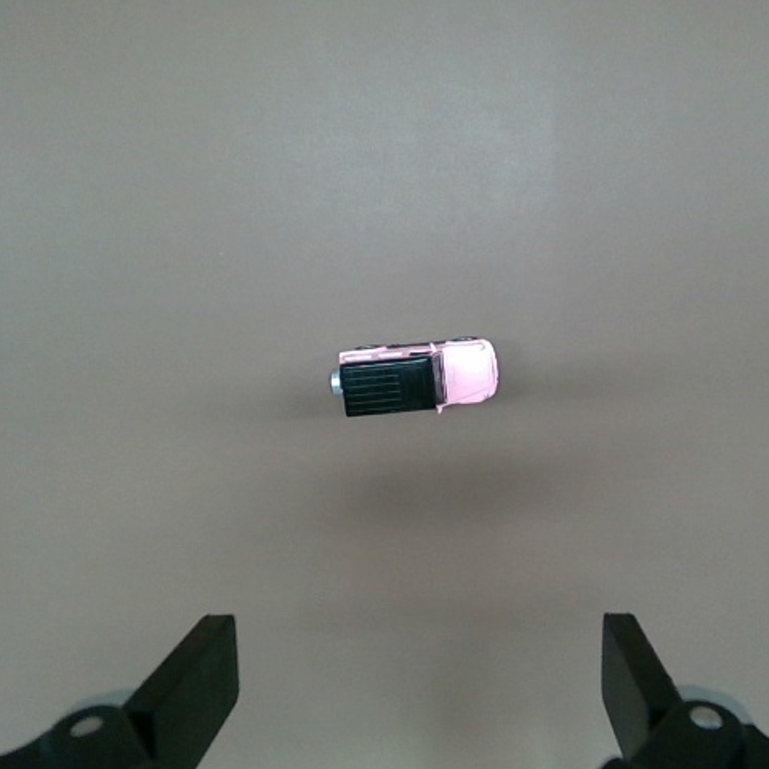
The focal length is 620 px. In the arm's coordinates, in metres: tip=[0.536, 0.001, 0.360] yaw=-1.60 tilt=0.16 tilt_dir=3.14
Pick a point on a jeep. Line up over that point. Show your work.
Jeep: pixel (418, 377)
Where the gripper would land: (444, 369)
Offset right in the picture ≈ -0.019 m
Offset up in the picture ≈ -0.004 m
Picture right, in the arm's axes = (cos(yaw), sin(yaw)) = (cos(-1.60), sin(-1.60)) = (-0.029, -1.000)
Picture up, in the arm's axes = (-sin(yaw), cos(yaw)) = (1.000, -0.029)
Move = offset right · picture right + offset up · picture up = -0.019 · (-0.029, -1.000) + (-0.004) · (1.000, -0.029) = (-0.003, 0.019) m
Target = tip + move = (0.536, 0.001) + (-0.003, 0.019) = (0.533, 0.020) m
Length of the move = √((-0.003)² + 0.019²) = 0.019 m
Already lined up (within 0.02 m)? 0.019 < 0.02, so yes
